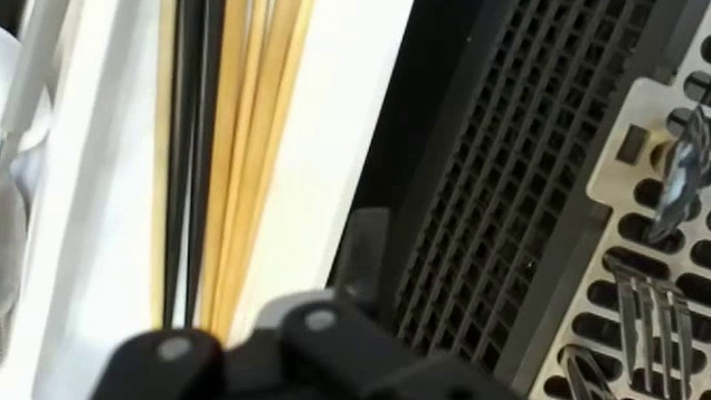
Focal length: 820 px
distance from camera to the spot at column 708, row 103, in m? 0.239 m
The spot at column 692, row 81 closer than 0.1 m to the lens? No
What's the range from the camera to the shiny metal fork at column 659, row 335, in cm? 26.0 cm
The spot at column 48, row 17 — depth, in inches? 10.9 in
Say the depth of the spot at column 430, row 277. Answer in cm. 34.1 cm
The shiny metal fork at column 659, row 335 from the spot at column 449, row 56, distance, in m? 0.155 m
